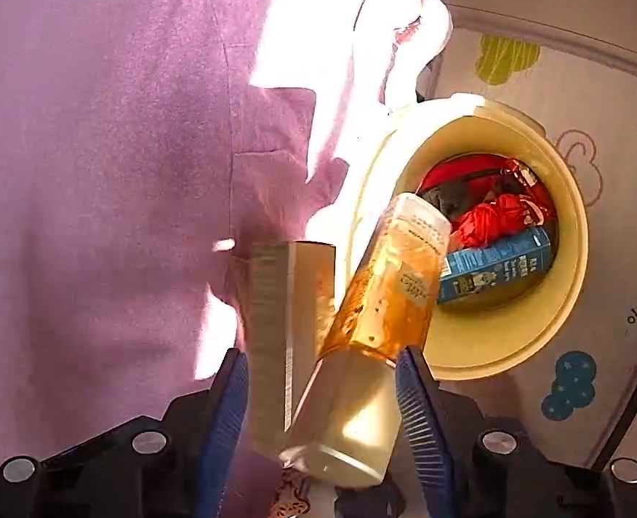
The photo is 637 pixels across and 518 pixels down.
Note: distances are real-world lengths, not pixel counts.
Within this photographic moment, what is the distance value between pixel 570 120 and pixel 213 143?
551mm

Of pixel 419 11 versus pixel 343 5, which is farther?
pixel 419 11

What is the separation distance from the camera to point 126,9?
0.853 feet

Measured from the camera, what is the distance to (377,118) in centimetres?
40.1

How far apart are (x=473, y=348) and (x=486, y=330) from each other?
0.059 metres

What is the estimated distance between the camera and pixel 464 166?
1.989 feet

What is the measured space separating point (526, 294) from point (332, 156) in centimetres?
38.0

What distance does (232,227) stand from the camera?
29.9 cm

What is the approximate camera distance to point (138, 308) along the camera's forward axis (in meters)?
0.290

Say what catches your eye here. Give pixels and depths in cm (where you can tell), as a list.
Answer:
- orange bottle (374,326)
- bin (570,282): 38.2 cm

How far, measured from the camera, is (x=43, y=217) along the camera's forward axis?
0.318 meters

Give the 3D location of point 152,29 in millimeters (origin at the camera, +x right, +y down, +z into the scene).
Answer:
(-109, -149, 251)

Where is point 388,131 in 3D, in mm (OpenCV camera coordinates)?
(72, -130, 440)

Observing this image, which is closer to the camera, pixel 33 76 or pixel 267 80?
pixel 267 80

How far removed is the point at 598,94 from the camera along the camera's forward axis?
54.2cm

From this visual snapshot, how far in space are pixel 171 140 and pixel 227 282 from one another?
0.107 m

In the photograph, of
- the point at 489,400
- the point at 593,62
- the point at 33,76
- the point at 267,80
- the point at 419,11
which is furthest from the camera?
the point at 489,400

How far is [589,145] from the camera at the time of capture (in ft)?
1.836
